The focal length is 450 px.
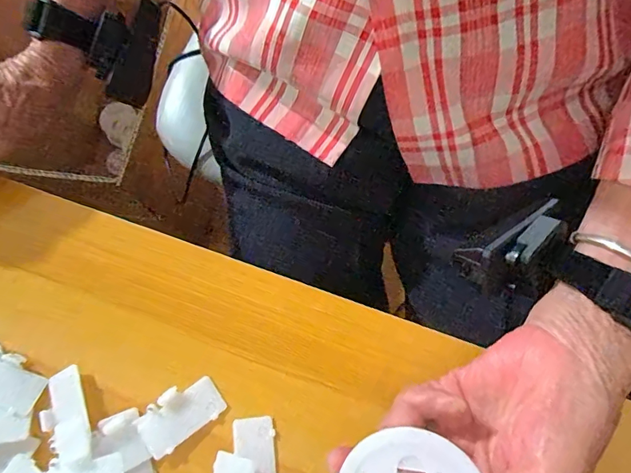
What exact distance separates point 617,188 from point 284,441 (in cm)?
23.1

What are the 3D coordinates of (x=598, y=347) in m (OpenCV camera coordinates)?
(0.136, 0.053, 0.214)

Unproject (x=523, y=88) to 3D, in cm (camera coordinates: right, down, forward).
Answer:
(12.6, -8.9, 27.1)

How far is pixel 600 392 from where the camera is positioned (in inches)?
7.91

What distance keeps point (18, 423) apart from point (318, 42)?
0.921 ft

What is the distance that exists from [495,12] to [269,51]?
131 millimetres

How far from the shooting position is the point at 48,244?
0.302 m

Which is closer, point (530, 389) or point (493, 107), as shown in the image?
point (530, 389)

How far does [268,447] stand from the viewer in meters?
0.259

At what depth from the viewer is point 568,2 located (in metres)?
0.245

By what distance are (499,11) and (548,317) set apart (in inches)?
6.46

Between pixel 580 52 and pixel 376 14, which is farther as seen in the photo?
pixel 580 52

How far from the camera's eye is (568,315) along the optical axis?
228mm

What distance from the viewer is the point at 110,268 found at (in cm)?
29.9

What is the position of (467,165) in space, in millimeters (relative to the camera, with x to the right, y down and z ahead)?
(101, -47, 297)

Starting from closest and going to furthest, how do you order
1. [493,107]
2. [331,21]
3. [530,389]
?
[530,389] → [331,21] → [493,107]

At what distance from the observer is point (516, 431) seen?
207mm

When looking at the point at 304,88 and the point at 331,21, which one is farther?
the point at 304,88

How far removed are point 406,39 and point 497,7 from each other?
50 millimetres

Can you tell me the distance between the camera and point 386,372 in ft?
0.871

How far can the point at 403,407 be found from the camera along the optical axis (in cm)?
23.2

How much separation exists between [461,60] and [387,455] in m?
0.211

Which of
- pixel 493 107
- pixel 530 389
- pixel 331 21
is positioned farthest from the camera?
pixel 493 107
